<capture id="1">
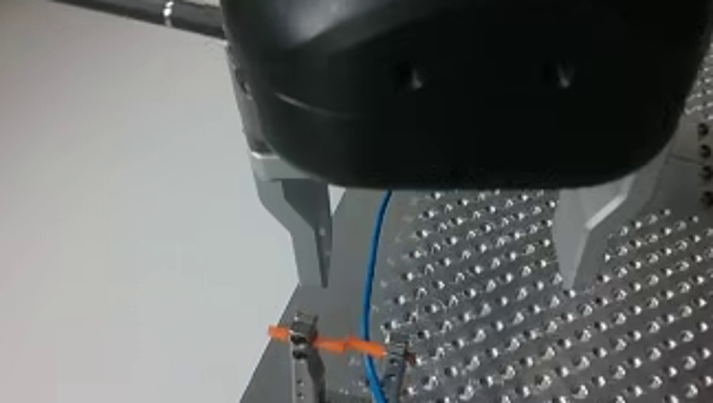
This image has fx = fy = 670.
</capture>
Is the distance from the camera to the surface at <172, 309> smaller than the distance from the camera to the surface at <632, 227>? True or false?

false

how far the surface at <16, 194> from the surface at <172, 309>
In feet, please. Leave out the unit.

1.5

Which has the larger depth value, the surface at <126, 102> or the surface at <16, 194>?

surface at <126, 102>

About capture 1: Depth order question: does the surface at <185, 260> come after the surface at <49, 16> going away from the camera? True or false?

false

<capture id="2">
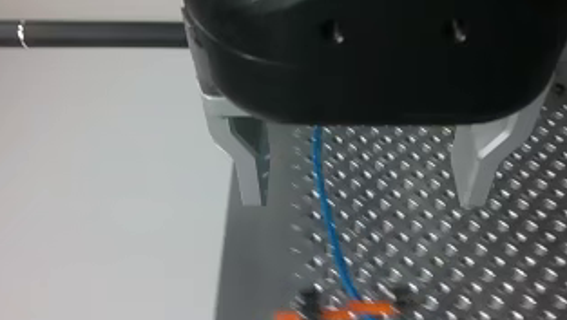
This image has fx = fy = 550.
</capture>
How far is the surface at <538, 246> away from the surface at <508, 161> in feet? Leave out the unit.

0.3

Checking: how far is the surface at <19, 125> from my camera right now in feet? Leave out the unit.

1.7

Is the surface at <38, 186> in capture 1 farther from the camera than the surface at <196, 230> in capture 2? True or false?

true

